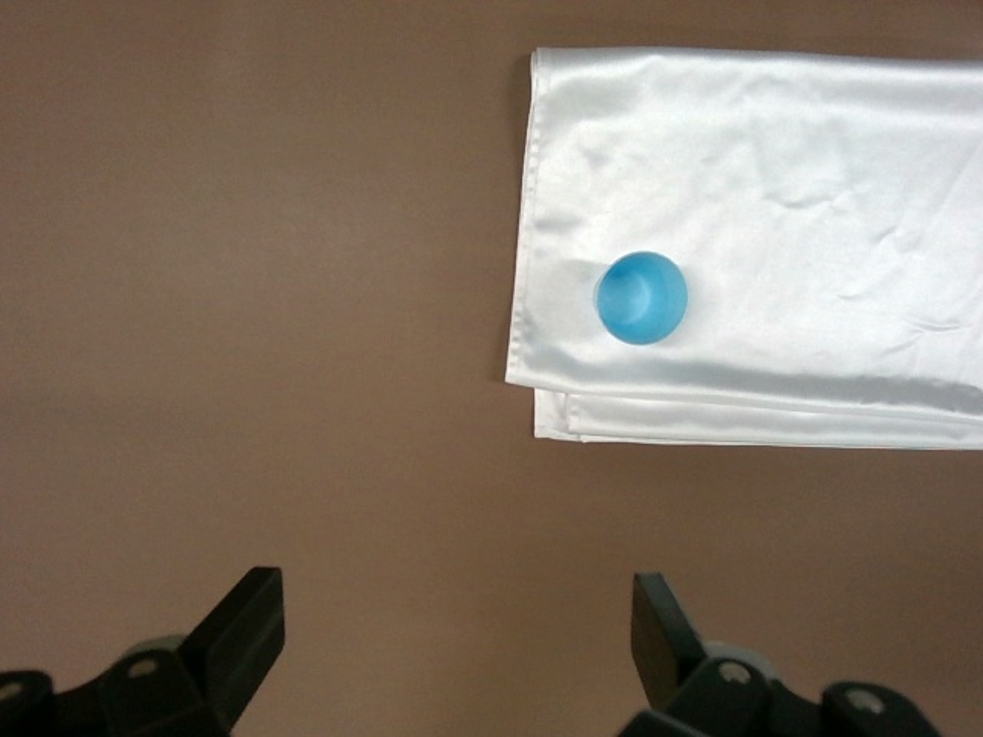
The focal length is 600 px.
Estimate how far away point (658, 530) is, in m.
0.598
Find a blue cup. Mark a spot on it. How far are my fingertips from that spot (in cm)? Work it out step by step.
Where the fingertips would meet: pixel (458, 599), depth ≈ 16.4 cm
Blue cup: pixel (642, 295), depth ≈ 49.4 cm
Ahead = object depth - fingertip depth = 49.4 - 16.4 = 33.0 cm
Right of the fingertips ≈ 13.2 cm
Down from the fingertips ≈ -12.8 cm
Straight-line distance = sqrt(ahead^2 + right^2 + down^2) = sqrt(33.0^2 + 13.2^2 + (-12.8)^2) = 37.8 cm
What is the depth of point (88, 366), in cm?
58.1
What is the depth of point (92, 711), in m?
0.099
